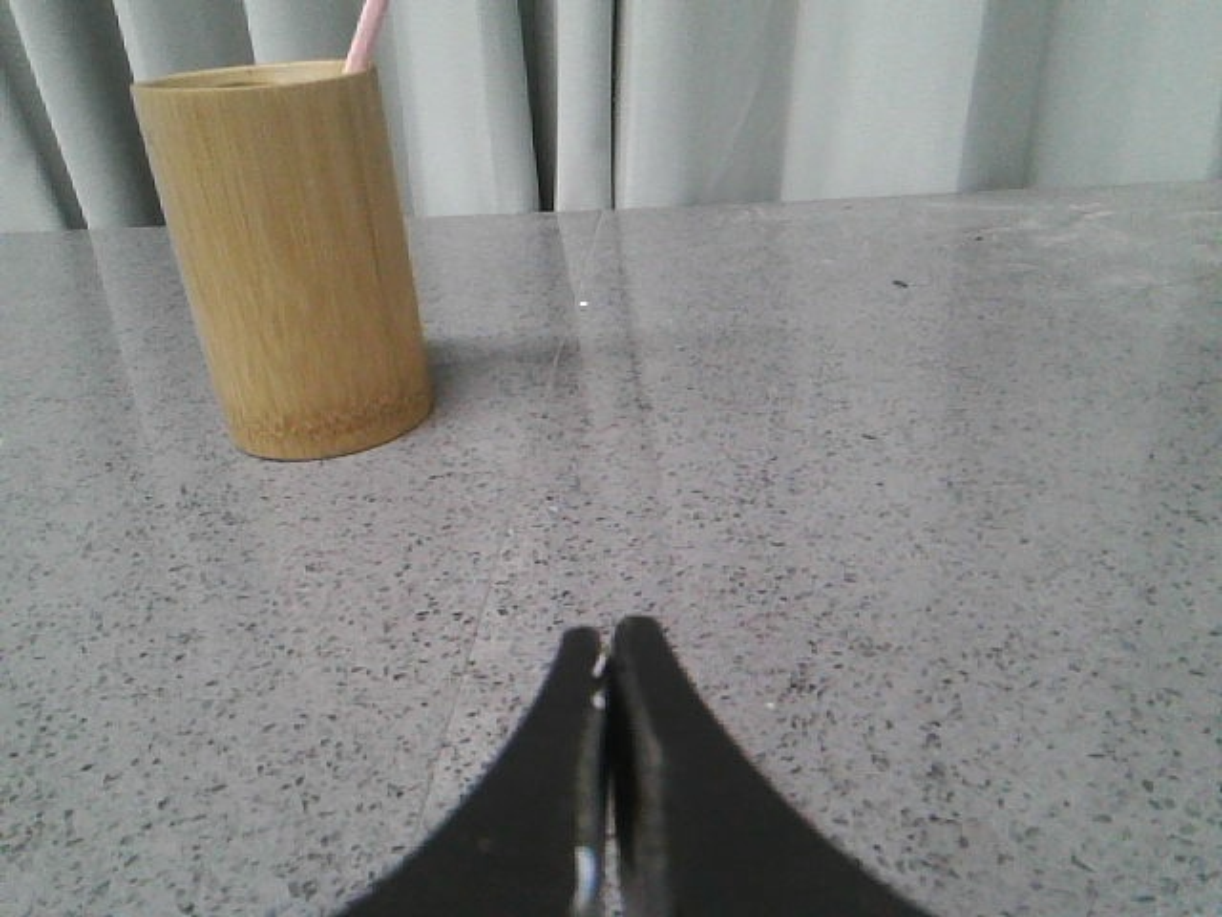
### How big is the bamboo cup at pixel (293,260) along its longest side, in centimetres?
14.7cm

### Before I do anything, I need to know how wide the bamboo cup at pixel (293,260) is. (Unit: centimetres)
7.6cm

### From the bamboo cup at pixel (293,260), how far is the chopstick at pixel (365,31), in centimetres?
8.0cm

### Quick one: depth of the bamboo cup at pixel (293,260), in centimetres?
30.7cm

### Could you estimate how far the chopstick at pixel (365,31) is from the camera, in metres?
0.313m

